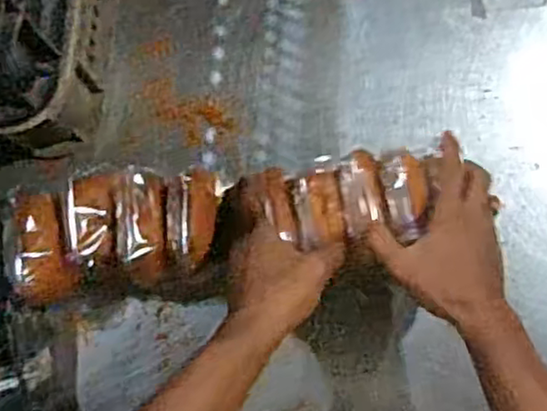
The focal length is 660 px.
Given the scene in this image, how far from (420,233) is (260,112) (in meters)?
0.218

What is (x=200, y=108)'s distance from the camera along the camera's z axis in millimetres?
670

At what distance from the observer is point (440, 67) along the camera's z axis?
2.209 feet

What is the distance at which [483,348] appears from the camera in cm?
49.6

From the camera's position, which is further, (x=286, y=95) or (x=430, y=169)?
(x=286, y=95)

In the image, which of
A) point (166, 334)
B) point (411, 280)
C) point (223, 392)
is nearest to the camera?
point (223, 392)

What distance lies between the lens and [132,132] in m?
0.655

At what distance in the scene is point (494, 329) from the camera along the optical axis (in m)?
0.497

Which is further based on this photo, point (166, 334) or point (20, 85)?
point (166, 334)

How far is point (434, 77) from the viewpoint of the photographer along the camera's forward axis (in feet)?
2.209

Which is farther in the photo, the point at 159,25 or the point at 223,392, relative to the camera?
the point at 159,25

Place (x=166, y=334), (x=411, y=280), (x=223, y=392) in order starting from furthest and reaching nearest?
(x=166, y=334) → (x=411, y=280) → (x=223, y=392)

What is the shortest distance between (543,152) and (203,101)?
1.146ft

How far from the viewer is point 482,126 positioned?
666 mm

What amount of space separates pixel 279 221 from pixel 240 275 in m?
0.072

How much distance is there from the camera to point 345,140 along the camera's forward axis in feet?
2.212

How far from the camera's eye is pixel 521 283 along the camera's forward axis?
0.652 metres

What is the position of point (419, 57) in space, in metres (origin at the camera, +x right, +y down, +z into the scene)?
(0.152, -0.155, 0.677)

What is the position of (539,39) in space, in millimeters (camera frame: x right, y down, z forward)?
(281, -175, 671)

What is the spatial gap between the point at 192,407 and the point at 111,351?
0.645 ft

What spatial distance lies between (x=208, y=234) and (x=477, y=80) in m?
0.323

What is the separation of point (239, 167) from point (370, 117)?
0.143 meters

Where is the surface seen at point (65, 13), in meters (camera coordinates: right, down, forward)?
(-0.160, -0.149, 0.530)
